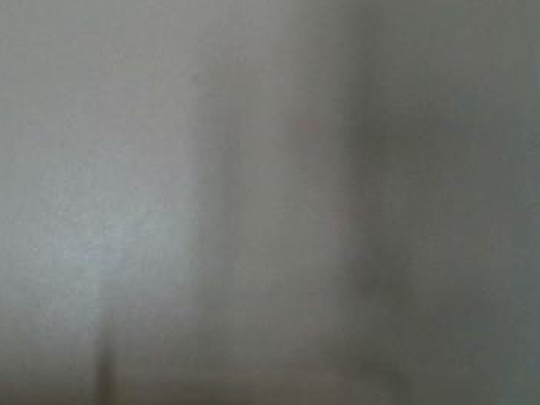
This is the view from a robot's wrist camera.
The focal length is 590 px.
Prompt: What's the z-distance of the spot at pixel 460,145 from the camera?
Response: Roughly 0.331 m from the viewpoint.

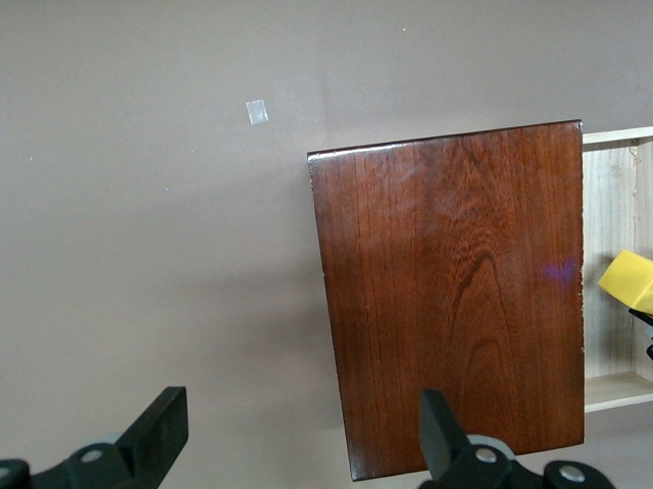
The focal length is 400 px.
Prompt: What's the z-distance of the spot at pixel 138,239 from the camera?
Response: Roughly 0.564 m from the viewpoint.

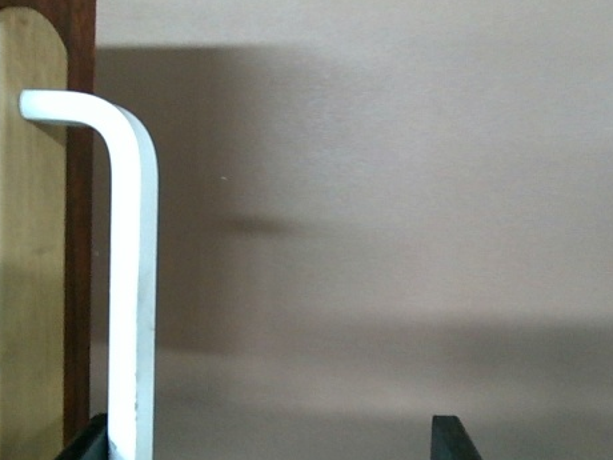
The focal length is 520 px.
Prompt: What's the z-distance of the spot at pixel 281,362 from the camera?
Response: Roughly 0.283 m from the viewpoint.

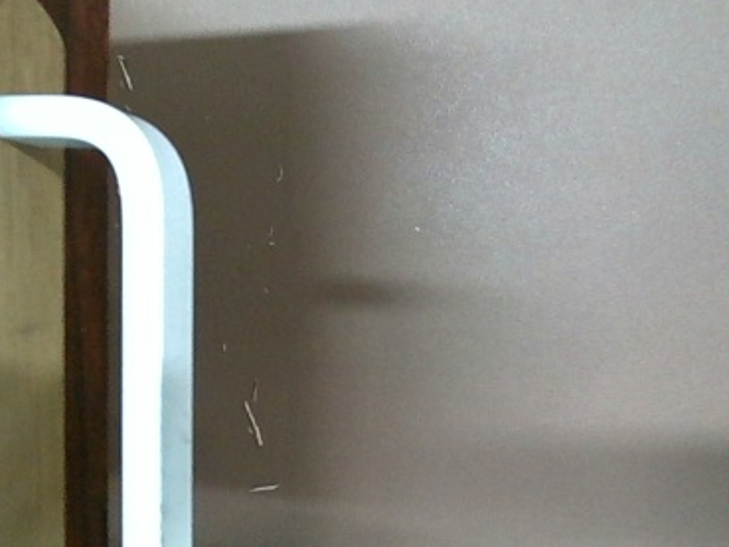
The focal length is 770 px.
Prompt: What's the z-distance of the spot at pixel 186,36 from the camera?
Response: Roughly 0.296 m from the viewpoint.

